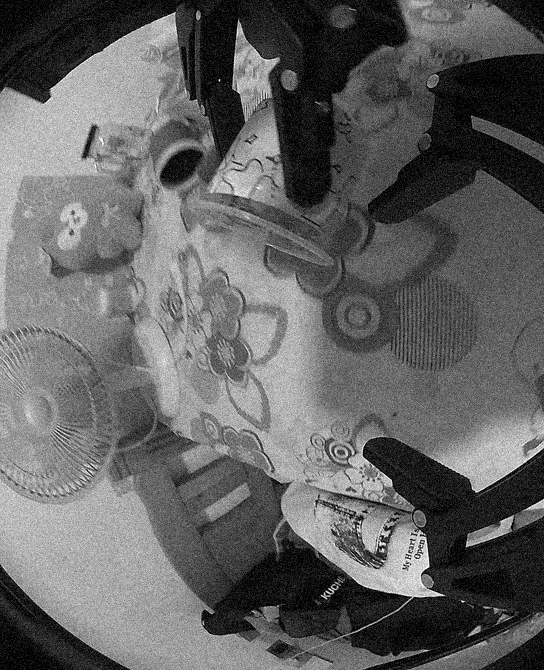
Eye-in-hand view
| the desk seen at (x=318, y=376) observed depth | 20.2cm |
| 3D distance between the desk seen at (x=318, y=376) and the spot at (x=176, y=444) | 41.5cm |
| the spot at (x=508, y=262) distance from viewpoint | 10.6cm |
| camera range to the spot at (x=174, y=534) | 40.2cm |
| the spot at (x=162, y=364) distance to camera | 35.1cm |
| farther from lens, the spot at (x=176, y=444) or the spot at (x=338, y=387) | the spot at (x=176, y=444) |
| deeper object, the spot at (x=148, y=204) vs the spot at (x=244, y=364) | the spot at (x=148, y=204) |
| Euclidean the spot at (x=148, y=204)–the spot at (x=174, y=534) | 68.6cm |
